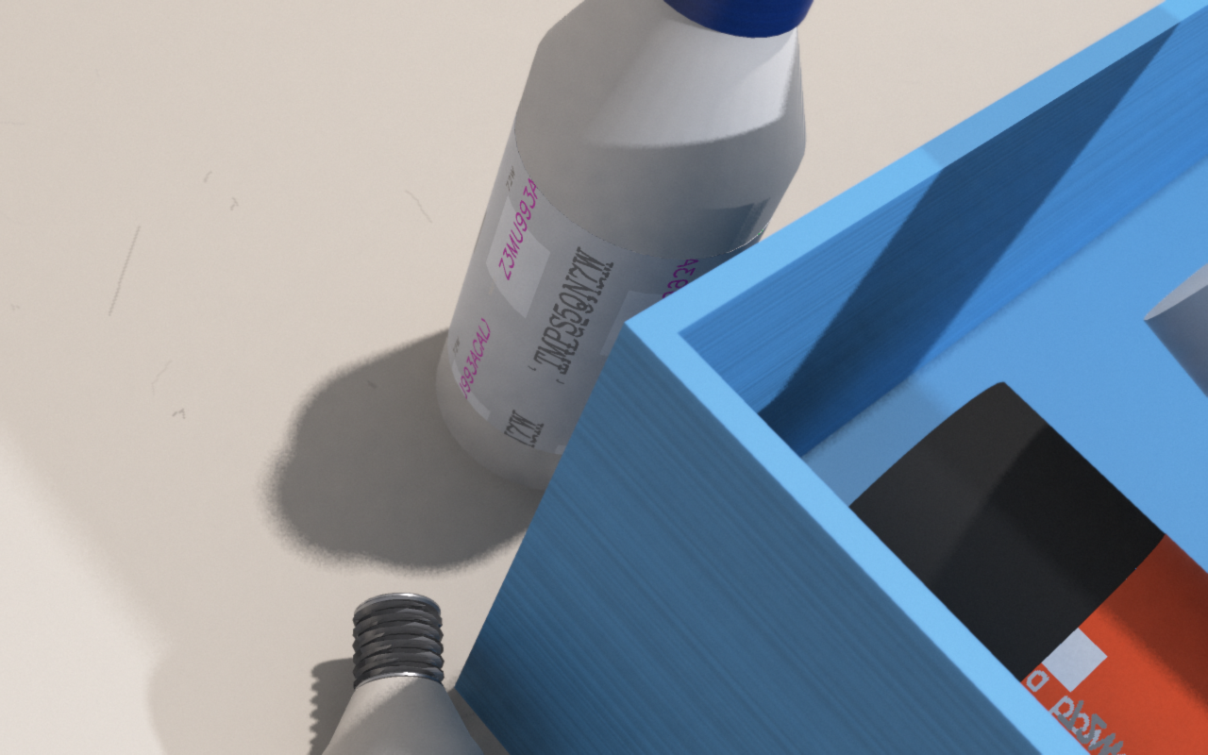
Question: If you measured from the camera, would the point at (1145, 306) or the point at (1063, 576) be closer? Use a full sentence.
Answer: Between the point at (1145, 306) and the point at (1063, 576), the one more in the foreground is the point at (1063, 576).

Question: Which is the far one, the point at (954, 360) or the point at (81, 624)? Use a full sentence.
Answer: Between the point at (954, 360) and the point at (81, 624), the more distant from the lens is the point at (954, 360).

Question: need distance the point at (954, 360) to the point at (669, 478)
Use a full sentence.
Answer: The point at (669, 478) lies at a distance from the point at (954, 360) of about 19.0 cm.

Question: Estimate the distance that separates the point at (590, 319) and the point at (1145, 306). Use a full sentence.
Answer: The direct distance between the point at (590, 319) and the point at (1145, 306) works out to 20.5 cm.

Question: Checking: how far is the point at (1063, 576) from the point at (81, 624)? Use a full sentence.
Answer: As the crow flies, the point at (1063, 576) to the point at (81, 624) is 17.8 cm.

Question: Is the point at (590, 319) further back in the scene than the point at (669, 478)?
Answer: yes

